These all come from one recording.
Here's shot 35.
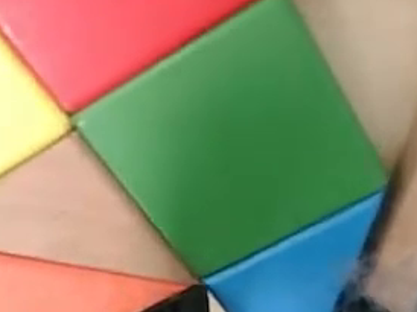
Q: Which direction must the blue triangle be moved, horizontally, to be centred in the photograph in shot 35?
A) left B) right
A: A
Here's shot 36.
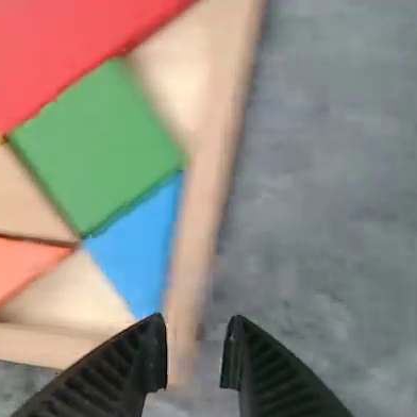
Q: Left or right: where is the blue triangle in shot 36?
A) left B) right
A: A
